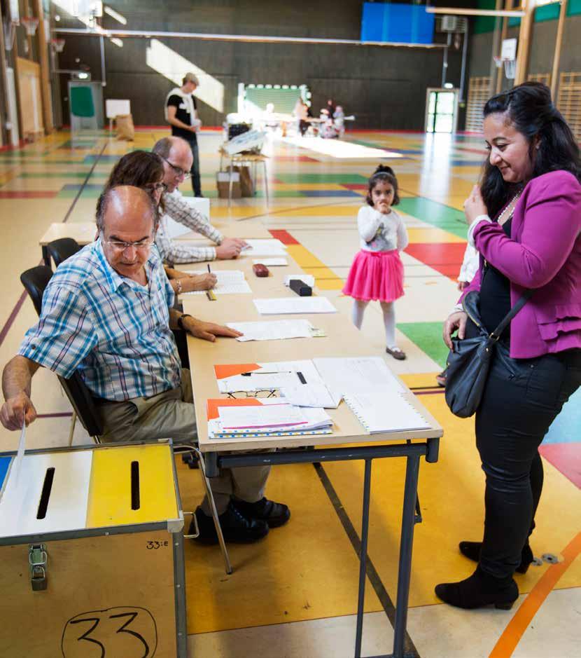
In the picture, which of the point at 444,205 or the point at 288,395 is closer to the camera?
the point at 288,395

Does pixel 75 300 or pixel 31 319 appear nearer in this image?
pixel 75 300

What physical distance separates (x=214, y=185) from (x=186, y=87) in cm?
282

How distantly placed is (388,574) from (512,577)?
469mm

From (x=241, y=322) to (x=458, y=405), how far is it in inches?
43.2

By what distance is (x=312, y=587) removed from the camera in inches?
102

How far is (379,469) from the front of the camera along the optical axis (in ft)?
11.2

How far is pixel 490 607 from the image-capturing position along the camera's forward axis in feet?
8.20

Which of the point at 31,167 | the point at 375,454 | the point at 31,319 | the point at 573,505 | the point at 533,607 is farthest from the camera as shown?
the point at 31,167

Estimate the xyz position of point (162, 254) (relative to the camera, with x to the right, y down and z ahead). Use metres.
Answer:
(-0.74, -0.43, 3.89)

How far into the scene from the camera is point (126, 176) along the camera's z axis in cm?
314

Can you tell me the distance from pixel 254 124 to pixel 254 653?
25.7 meters

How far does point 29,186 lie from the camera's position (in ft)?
40.2

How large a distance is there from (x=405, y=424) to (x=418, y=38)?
1135 inches

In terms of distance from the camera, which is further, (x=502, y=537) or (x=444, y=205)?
(x=444, y=205)

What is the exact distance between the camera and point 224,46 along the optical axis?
88.6 ft

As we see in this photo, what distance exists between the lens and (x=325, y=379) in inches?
92.9

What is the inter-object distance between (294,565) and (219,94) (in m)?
27.2

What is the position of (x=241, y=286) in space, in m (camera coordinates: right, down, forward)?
(-0.26, -0.22, 3.50)

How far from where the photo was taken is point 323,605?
250cm

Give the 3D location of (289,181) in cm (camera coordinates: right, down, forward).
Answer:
(-2, -291, 1336)

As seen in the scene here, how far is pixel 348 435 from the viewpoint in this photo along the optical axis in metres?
1.98

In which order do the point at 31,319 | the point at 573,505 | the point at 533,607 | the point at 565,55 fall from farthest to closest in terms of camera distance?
the point at 565,55 > the point at 31,319 > the point at 573,505 > the point at 533,607
